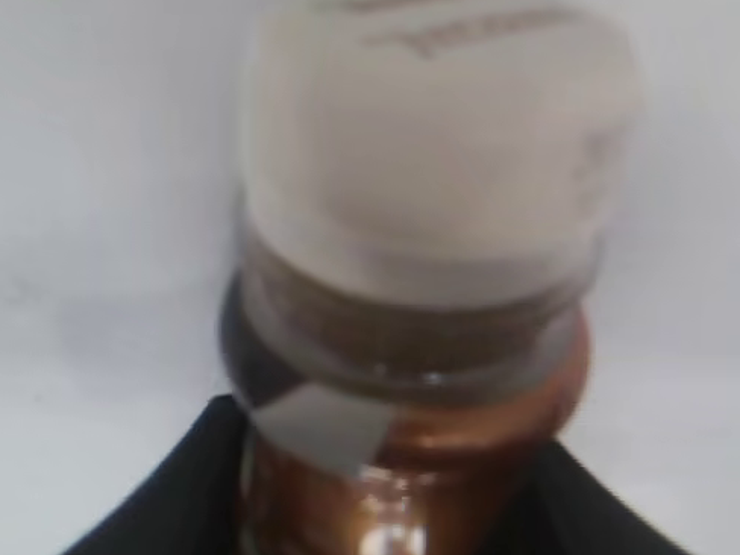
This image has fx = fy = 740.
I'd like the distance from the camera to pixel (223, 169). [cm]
It's about 9.8 cm away.
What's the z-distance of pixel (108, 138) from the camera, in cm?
About 9.6 cm.
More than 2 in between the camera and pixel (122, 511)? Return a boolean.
True
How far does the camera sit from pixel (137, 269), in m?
Estimated at 0.108 m.
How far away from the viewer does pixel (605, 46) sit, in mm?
Estimated at 89 mm.
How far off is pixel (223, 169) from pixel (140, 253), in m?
About 0.019 m, straight-line.
